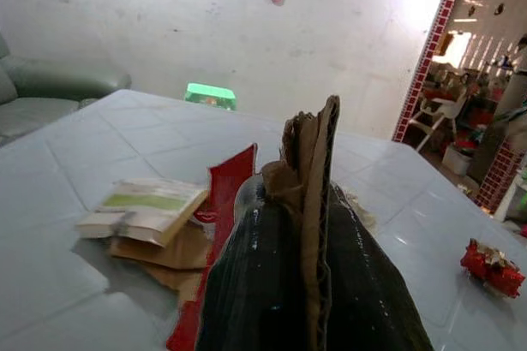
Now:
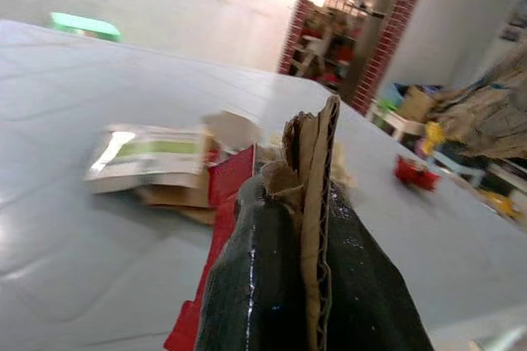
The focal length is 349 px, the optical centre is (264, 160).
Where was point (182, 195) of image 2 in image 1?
[149, 252]
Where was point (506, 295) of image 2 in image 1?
out of view
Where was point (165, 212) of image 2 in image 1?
[132, 267]
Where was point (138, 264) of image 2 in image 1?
[64, 315]
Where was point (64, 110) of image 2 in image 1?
[116, 162]
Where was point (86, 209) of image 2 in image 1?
[61, 252]
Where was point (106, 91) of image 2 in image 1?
[167, 147]
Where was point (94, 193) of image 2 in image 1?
[80, 237]
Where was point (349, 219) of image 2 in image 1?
on the gripper
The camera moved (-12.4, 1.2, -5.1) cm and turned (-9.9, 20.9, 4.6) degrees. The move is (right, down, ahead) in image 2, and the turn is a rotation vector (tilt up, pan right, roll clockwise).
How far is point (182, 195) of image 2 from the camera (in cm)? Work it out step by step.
In image 1: (149, 252)
Lens distortion: small
With the camera's turn undone = (149, 252) rotated by (9.9, -20.9, -4.6) degrees = (-4, 218)
Disparity in x = -4 - 182 = -186 px
Pixels from centre = -4 - 264 = -268 px
Depth = (focal length × move right - pixels from centre × move ahead) / disparity = (349 × (-12.4) - (-268) × (-5.1)) / (-186) = (-4327.6 - 1366.8) / (-186) = -5694.4 / (-186) = 30.6 cm
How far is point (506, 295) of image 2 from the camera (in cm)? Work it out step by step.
In image 1: out of view, so can't triangulate
Depth ≈ 33.9 cm
